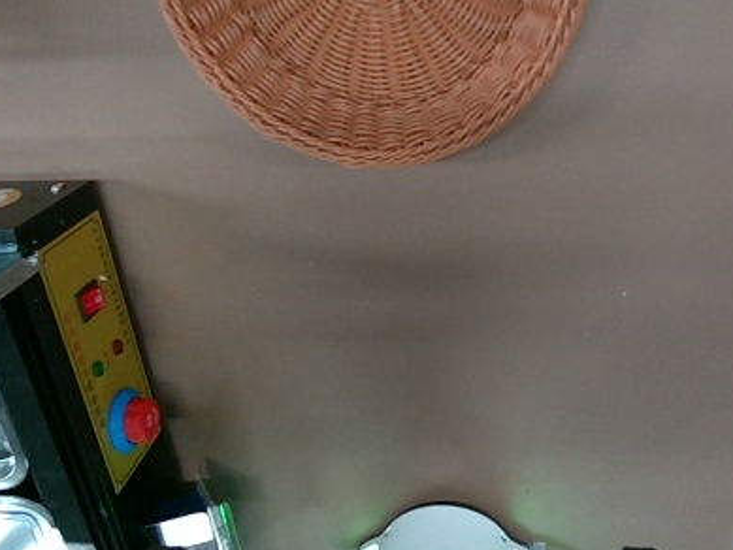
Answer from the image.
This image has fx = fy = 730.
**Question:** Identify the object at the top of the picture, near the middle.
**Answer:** It is a round woven wicker basket, partly cut off by the edge of the picture.

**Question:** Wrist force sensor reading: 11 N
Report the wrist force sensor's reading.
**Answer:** 11 N

**Question:** Determine whether the spot at pixel (x=83, y=242) is located at a distance greater than 100 centimeters from the camera. (yes/no)
**Answer:** No

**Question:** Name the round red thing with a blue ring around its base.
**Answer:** A red knob or button

**Question:** How far back from the lens is the basket seen at (x=368, y=4)? Reply in plain English.
**Answer:** Estimated at 54.8 centimeters.

**Question:** which of the spot at pixel (x=462, y=46) and the spot at pixel (x=166, y=481) does the camera see from farther away
Reply in plain English.
**Answer:** The spot at pixel (x=166, y=481), it's more distant.

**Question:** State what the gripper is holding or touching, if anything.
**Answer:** Nothing visible

